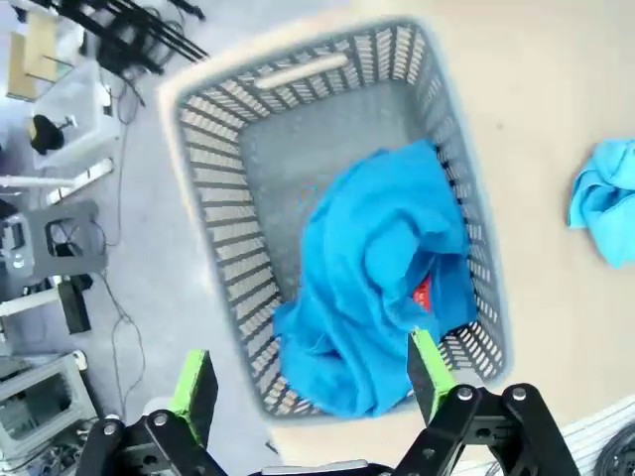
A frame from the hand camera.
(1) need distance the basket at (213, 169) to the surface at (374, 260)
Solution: 0.171 meters
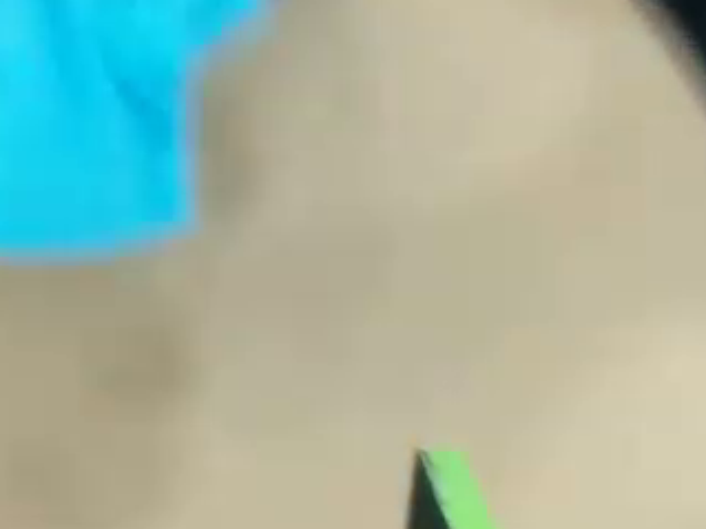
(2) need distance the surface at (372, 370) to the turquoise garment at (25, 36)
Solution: 0.285 meters
